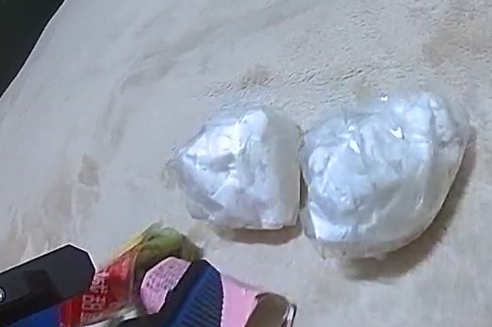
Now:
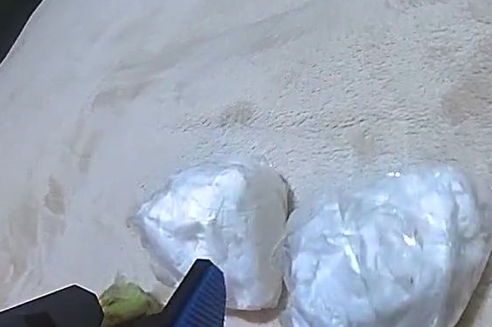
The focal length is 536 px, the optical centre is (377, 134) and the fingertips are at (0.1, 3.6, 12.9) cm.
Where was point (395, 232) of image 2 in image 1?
[387, 131]
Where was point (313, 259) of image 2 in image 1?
[325, 153]
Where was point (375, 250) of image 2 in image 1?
[371, 143]
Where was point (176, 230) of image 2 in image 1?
[212, 162]
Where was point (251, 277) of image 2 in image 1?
[274, 198]
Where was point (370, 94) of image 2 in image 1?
[366, 49]
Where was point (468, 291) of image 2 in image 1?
[447, 183]
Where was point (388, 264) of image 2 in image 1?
[381, 153]
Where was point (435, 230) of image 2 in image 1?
[417, 130]
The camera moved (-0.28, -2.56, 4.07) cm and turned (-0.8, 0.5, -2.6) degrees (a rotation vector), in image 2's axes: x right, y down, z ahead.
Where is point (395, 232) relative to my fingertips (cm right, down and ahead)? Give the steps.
In image 1: (387, 131)
Lens distortion: small
Corrected for the turn = (387, 131) rotated by (0.8, -0.5, 2.6) degrees = (383, 124)
Parallax in y = 124 - 232 = -108 px
Pixels from centre = 124 - 134 = -10 px
Depth = (focal length * move down - pixels from centre * move ahead) / parallax = (536 * (-2.56) - (-10) * 4.07) / (-108) = (-1372.16 - (-40.7)) / (-108) = -1331.46 / (-108) = 12.3 cm
Right of the camera = (x - centre x) * depth / focal length = (395 - 377) * 12.3 / 536 = 0.4 cm
Down from the camera = (y - centre y) * depth / focal length = (232 - 134) * 12.3 / 536 = 2.2 cm
From the fingertips = (right, down, depth) - fingertips = (0.4, 2.2, 12.3) - (0.1, 3.6, 12.9) = (0.3, -1.4, -0.6) cm
If I closed now, would that point be between the fingertips? maybe
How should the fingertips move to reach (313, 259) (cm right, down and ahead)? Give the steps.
In image 1: (325, 153)
Lens distortion: small
Corrected for the turn = (325, 153) rotated by (0.8, -0.5, 2.6) degrees = (320, 143)
Parallax in y = 143 - 259 = -116 px
Pixels from centre = 143 - 134 = 9 px
Depth = (focal length * move down - pixels from centre * move ahead) / parallax = (536 * (-2.56) - 9 * 4.07) / (-116) = (-1372.16 - 36.63) / (-116) = -1408.79 / (-116) = 12.1 cm
Right of the camera = (x - centre x) * depth / focal length = (313 - 377) * 12.1 / 536 = -1.4 cm
Down from the camera = (y - centre y) * depth / focal length = (259 - 134) * 12.1 / 536 = 2.8 cm
From the fingertips = (right, down, depth) - fingertips = (-1.4, 2.8, 12.1) - (0.1, 3.6, 12.9) = (-1.5, -0.8, -0.8) cm
If I closed now, would that point be between the fingertips? yes
